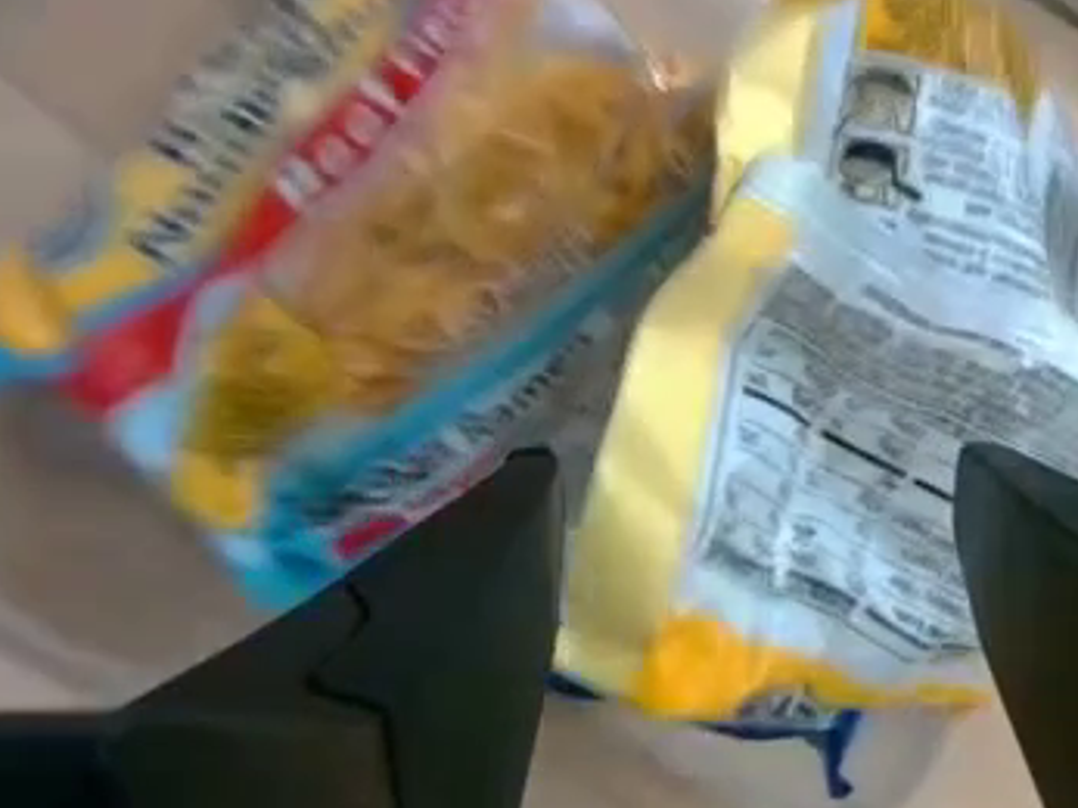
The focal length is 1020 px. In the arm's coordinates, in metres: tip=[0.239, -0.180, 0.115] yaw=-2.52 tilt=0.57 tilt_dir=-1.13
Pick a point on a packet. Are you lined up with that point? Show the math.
Packet: pixel (896, 315)
Where the gripper would land: (751, 504)
Gap right in the picture: about 0.020 m
Gap up in the picture: about 0.025 m
Picture right, in the arm's axes = (cos(yaw), sin(yaw)) = (cos(-2.52), sin(-2.52)) = (-0.813, -0.582)
Picture up, in the arm's axes = (-sin(yaw), cos(yaw)) = (0.582, -0.813)
Move = gap right * picture right + gap up * picture up = 0.020 * (-0.813, -0.582) + 0.025 * (0.582, -0.813) = (-0.002, -0.032) m
Target = tip + move = (0.239, -0.180) + (-0.002, -0.032) = (0.237, -0.212) m
Length of the move = sqrt((-0.002)^2 + (-0.032)^2) = 0.032 m
Lined up (within 0.02 m)? 0.032 >= 0.02, so no
